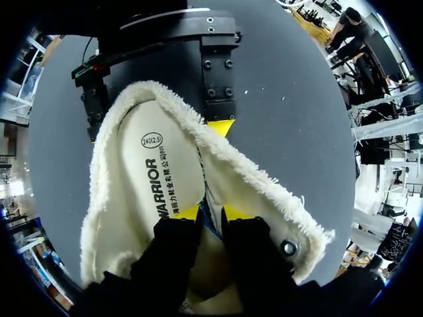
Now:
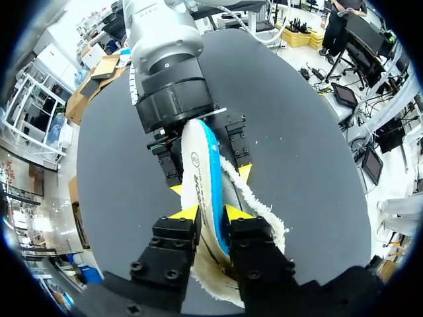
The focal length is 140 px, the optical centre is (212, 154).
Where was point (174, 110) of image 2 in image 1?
moved
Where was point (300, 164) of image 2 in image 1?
[302, 143]
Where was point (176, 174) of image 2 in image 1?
[100, 120]
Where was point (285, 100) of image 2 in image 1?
[294, 57]
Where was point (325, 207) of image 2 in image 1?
[317, 210]
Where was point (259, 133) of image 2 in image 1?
[252, 81]
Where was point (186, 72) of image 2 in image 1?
out of view
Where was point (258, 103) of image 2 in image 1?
[258, 46]
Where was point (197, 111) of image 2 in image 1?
moved
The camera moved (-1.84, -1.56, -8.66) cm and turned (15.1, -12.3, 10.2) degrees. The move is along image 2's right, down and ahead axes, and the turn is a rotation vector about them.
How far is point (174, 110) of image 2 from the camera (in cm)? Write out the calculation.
In image 1: it moved, so can't triangulate
Depth by eye ≈ 9.0 cm
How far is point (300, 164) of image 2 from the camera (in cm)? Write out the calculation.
In image 1: (302, 143)
Lens distortion: too large to triangulate
Depth by eye ≈ 19.5 cm
